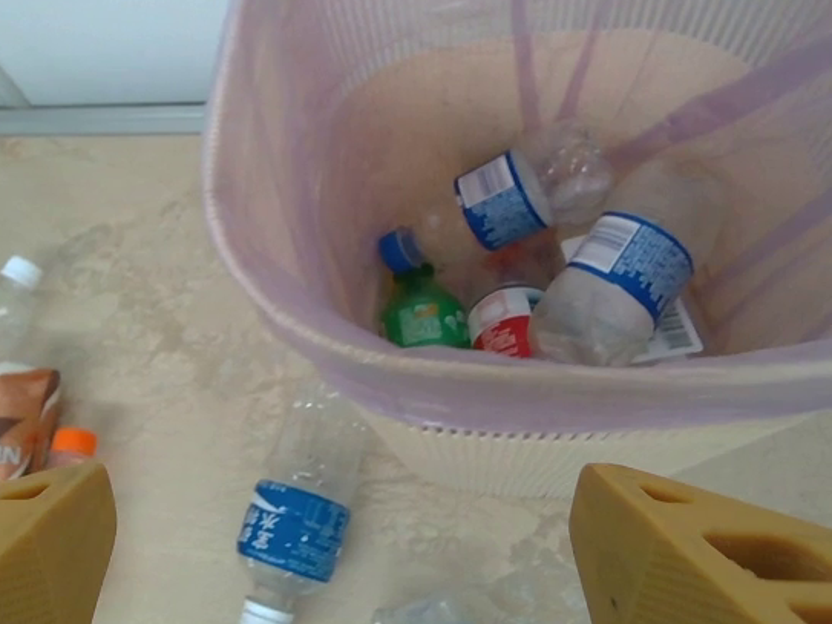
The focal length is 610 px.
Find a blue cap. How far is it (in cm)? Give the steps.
Position in the image: (400, 253)
Opposite edges: (390, 231), (409, 270)
Span in pixels = sqrt((409 - 390)**2 + (270 - 231)**2) = 43 px
Actual span ~ 3.1 cm
Depth = focal length * actual span / span in pixels = 610 * 3.1 / 43 = 44.0 cm
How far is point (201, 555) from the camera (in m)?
0.424
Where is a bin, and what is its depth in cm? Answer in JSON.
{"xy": [400, 40], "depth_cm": 33.5}
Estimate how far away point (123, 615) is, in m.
0.414
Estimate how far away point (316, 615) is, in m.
0.392
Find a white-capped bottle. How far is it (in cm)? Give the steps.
Position in the image: (296, 522)
Opposite edges: (250, 504), (344, 533)
Span in pixels = sqrt((344 - 250)**2 + (533 - 504)**2) = 98 px
Actual span ~ 6.2 cm
Depth = focal length * actual span / span in pixels = 610 * 6.2 / 98 = 38.6 cm
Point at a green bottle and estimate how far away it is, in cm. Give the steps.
Position in the image: (422, 316)
Opposite edges: (386, 305), (461, 305)
Span in pixels = 461 - 386 = 75 px
Actual span ~ 5.2 cm
Depth = focal length * actual span / span in pixels = 610 * 5.2 / 75 = 42.3 cm
